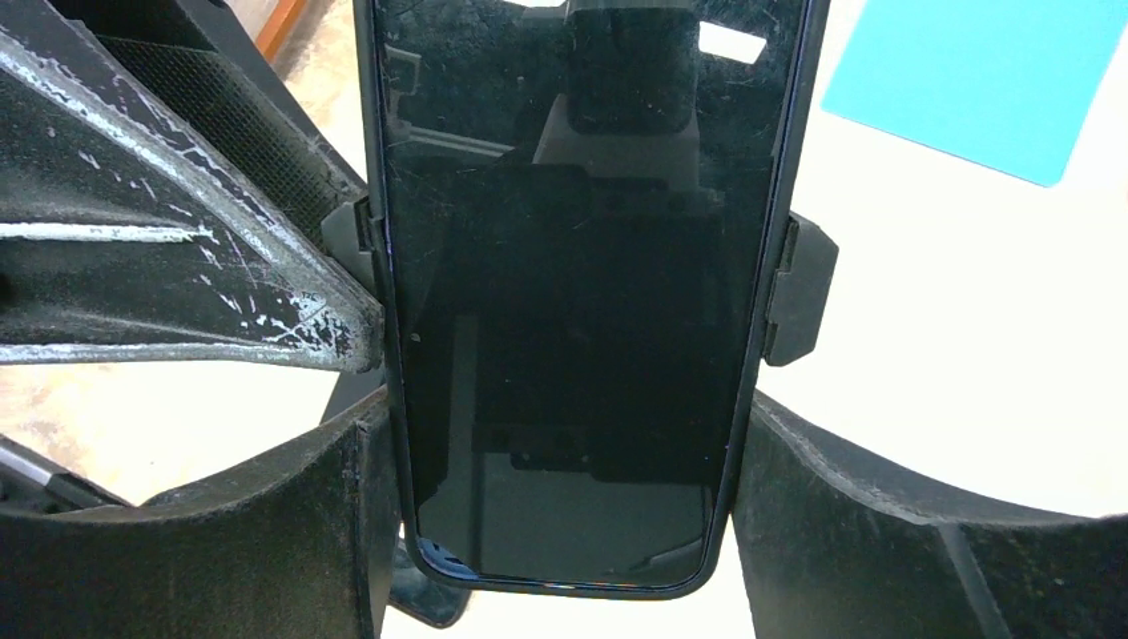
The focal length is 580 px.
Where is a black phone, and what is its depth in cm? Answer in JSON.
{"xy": [585, 123], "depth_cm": 9.6}
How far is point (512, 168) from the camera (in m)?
0.099
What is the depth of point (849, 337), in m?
0.379
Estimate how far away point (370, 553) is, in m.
0.107
